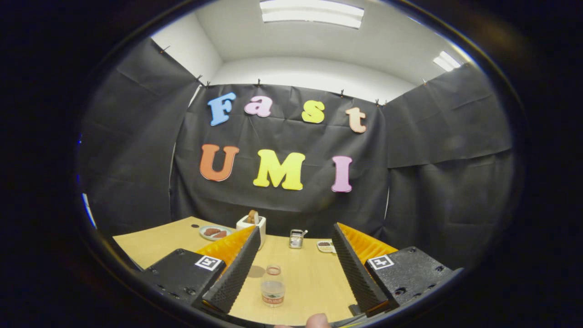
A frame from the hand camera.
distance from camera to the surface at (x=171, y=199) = 964 millimetres
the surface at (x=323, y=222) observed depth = 1005 millimetres
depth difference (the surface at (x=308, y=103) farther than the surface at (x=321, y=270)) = 723 millimetres
